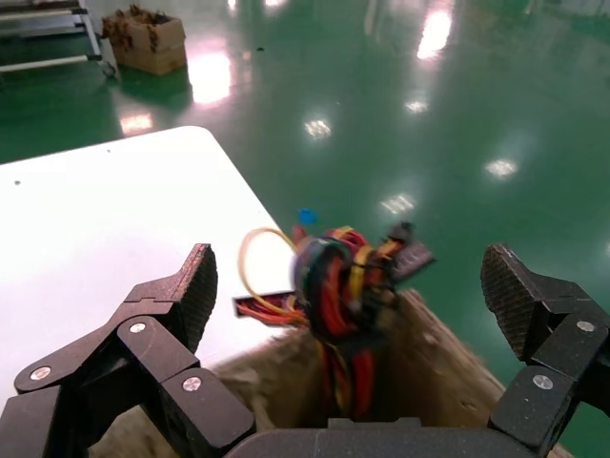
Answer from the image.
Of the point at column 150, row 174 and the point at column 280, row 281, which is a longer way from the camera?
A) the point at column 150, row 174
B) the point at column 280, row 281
A) the point at column 150, row 174
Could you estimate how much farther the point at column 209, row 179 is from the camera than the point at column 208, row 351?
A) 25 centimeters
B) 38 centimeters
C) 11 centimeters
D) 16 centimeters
A) 25 centimeters
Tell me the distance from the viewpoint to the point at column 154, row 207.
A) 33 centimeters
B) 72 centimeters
B) 72 centimeters
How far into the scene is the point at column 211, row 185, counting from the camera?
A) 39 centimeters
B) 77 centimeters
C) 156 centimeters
B) 77 centimeters
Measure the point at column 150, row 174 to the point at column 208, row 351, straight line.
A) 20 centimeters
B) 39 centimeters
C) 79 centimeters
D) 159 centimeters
B) 39 centimeters
